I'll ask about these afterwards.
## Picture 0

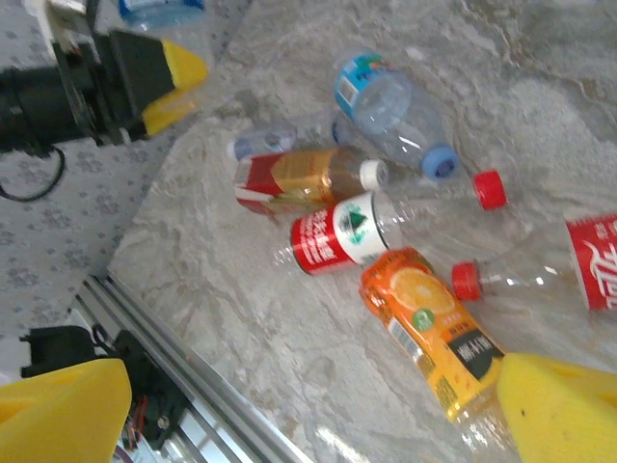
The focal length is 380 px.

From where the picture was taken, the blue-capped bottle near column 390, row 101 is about 36.8 centimeters away.
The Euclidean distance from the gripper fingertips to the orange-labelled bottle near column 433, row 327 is 19.5 centimeters.
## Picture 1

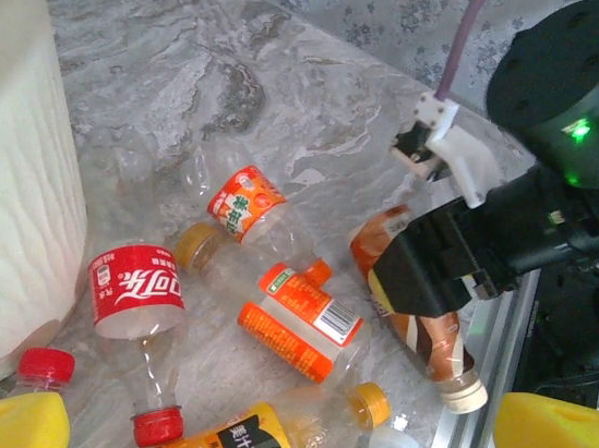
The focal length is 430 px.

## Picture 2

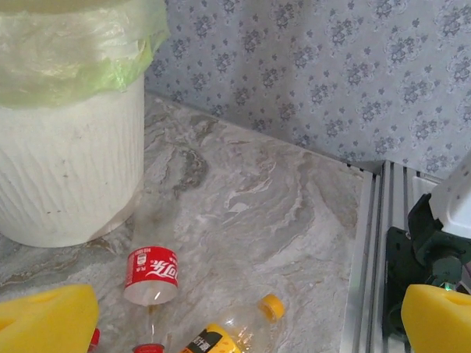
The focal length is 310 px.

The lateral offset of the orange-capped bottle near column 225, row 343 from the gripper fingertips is 2.2 centimeters to the left.
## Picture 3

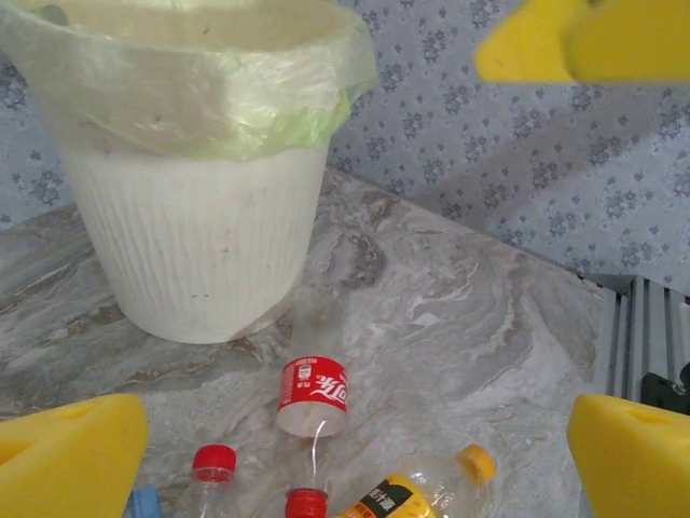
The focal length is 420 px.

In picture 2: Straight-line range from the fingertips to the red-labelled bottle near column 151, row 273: 28.1 centimeters.
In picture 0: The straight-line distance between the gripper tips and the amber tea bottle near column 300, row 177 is 31.5 centimeters.
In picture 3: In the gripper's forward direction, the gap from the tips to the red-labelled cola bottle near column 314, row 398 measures 19.6 centimeters.
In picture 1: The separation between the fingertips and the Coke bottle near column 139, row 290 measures 20.6 centimeters.
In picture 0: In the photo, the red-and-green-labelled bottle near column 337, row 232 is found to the right of the gripper.
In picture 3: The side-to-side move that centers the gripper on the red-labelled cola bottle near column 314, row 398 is 3.3 centimeters to the left.
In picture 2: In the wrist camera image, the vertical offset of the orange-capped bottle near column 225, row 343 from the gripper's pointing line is 20.0 centimeters down.
